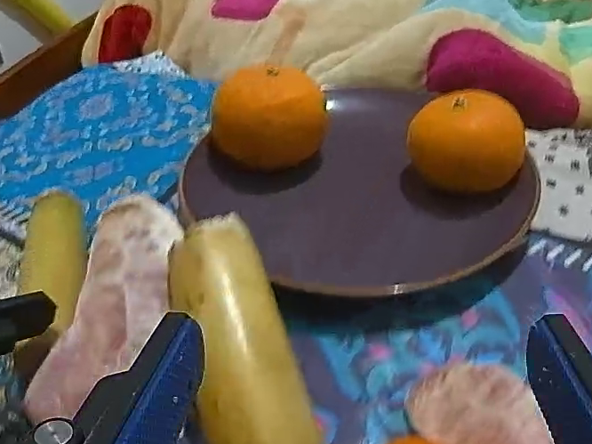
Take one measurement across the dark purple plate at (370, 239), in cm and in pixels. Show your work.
Physical size ≈ 18.7 cm
Opposite edges: (180, 194), (540, 194)
Size in pixels = 540 − 180 = 360 px
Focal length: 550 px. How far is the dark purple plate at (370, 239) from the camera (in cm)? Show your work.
Distance = focal length × physical size ÷ size in pixels = 550 × 18.7 ÷ 360 = 28.6 cm
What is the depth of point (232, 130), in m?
0.296
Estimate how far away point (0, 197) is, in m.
0.304
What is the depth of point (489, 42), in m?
0.499
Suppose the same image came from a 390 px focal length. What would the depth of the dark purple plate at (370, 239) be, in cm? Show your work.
Distance = focal length × physical size ÷ size in pixels = 390 × 18.7 ÷ 360 = 20.3 cm
